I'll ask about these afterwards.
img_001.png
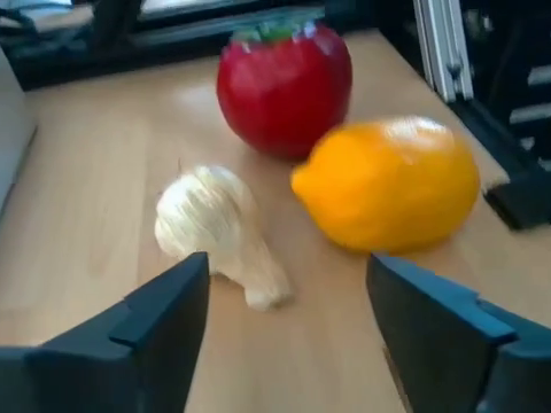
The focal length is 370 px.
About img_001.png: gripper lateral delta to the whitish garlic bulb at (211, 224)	1 inch to the left.
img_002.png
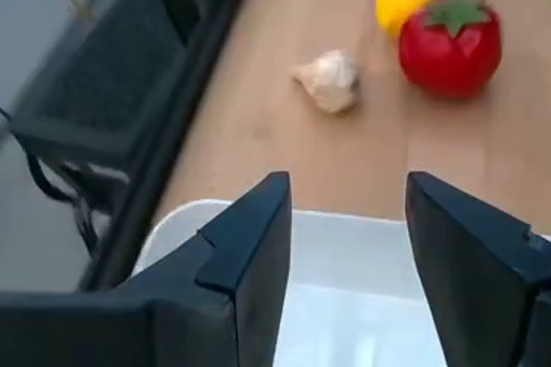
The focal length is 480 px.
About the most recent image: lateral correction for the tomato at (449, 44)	Right.
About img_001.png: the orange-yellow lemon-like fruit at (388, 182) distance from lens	5 inches.
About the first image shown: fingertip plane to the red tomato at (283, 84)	3 inches.
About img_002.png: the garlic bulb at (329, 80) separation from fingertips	9 inches.
